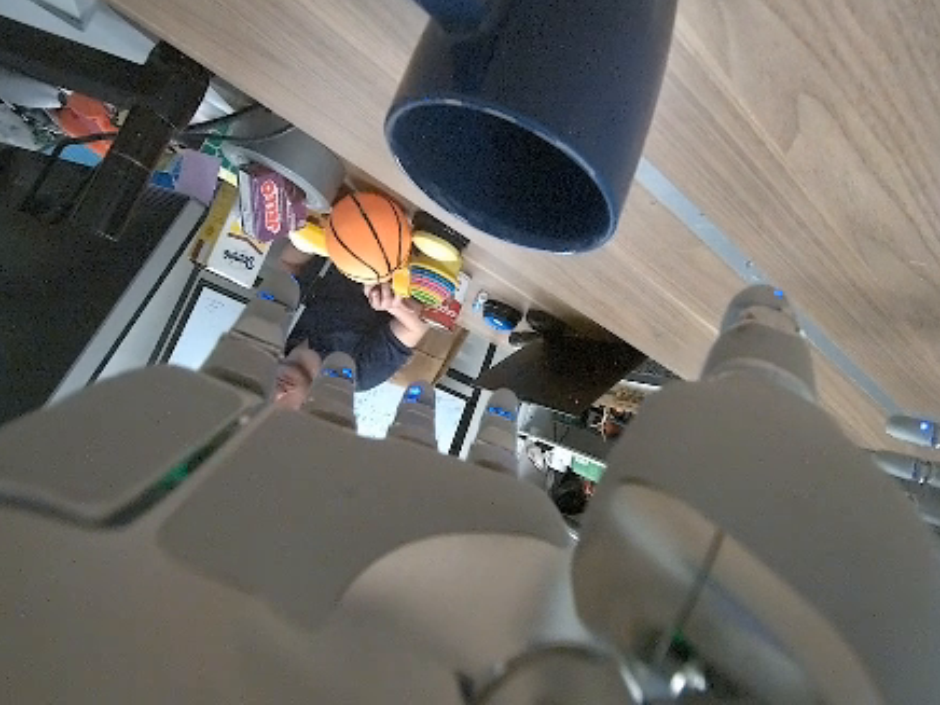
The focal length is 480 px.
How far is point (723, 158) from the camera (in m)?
0.27
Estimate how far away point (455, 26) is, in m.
0.13
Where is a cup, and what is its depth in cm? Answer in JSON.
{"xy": [522, 108], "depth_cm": 12.3}
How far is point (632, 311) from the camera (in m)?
0.56
